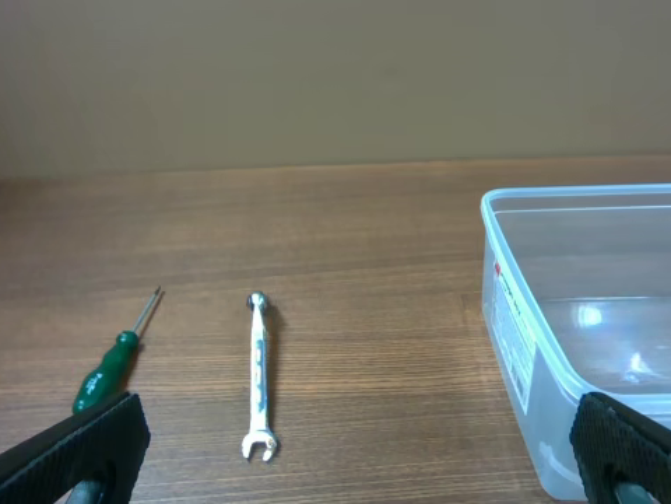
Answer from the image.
lateral gap to the green-handled screwdriver at (99,387): left: 17 centimetres
TCP correction for the wrench at (260,434): left: 6 centimetres, down: 14 centimetres
